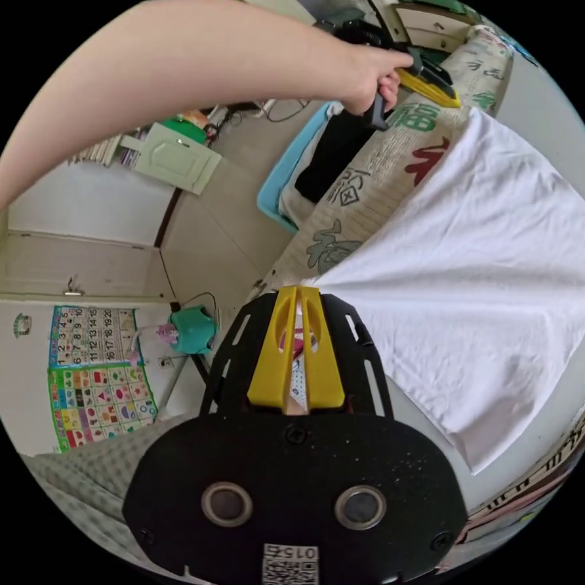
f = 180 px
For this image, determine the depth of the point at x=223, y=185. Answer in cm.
~121.5 cm

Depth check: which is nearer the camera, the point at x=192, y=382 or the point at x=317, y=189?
The point at x=317, y=189

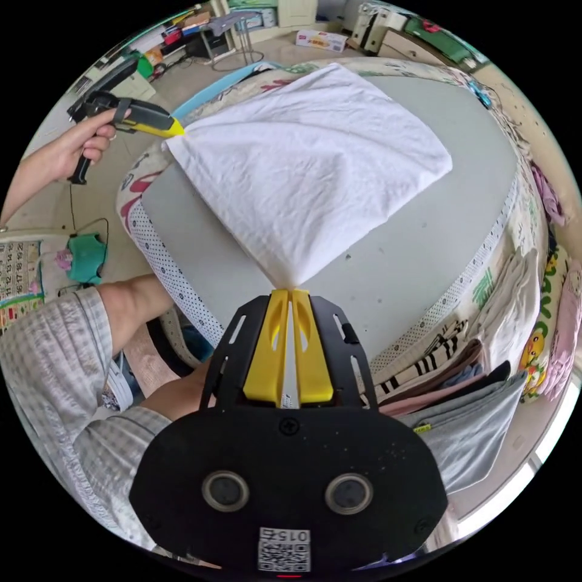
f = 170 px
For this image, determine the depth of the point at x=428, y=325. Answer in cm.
~17.8 cm

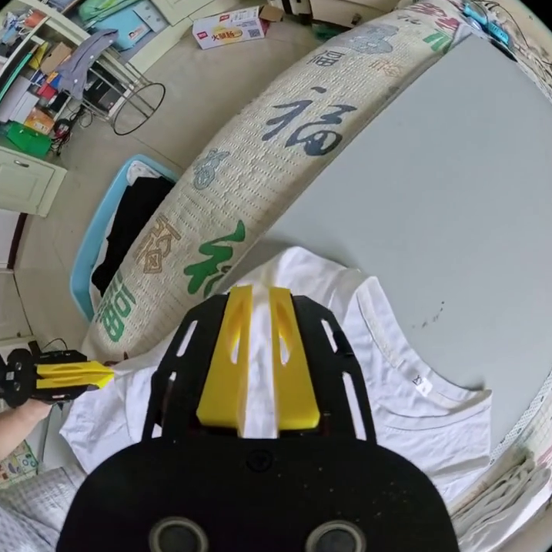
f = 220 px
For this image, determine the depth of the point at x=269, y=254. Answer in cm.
~21.1 cm

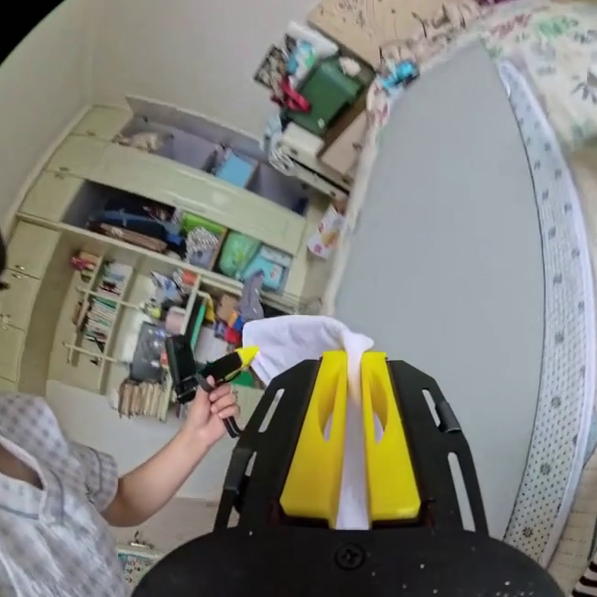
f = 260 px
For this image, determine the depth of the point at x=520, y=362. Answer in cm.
~21.4 cm

